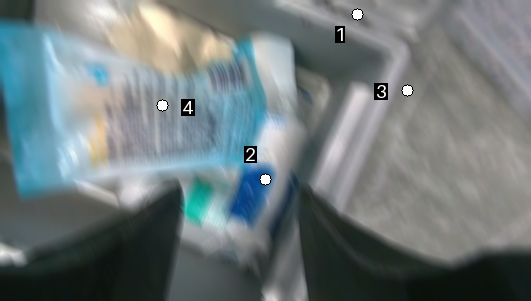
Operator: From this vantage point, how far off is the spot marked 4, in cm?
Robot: Somewhere near 20.5 centimeters.
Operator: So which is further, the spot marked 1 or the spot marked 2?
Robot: I think the spot marked 2.
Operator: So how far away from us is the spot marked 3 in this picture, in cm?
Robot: Maybe 27.3 centimeters.
